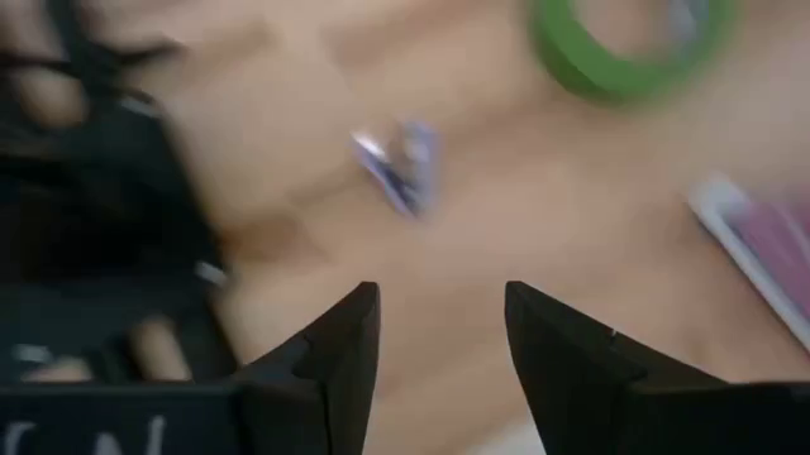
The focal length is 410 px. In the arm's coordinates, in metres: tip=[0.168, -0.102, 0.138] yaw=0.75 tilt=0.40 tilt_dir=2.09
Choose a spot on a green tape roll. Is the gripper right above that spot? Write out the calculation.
Green tape roll: at (603, 76)
Spot straight below the gripper: (402, 271)
Gap right in the image ≈ 0.124 m
Gap up in the image ≈ 0.122 m
Image right, in the arm's axes = (cos(yaw), sin(yaw)) = (cos(0.75), sin(0.75)) = (0.732, 0.682)
Image up, in the arm's axes = (-sin(yaw), cos(yaw)) = (-0.682, 0.732)
Move = gap right × image right + gap up × image up = 0.124 × (0.732, 0.682) + 0.122 × (-0.682, 0.732) = (0.008, 0.174) m
Target = tip + move = (0.168, -0.102) + (0.008, 0.174) = (0.176, 0.072) m
Length of the move = √(0.008² + 0.174²) = 0.174 m
Lined up (within 0.02 m)? 0.174 ≥ 0.02, so no
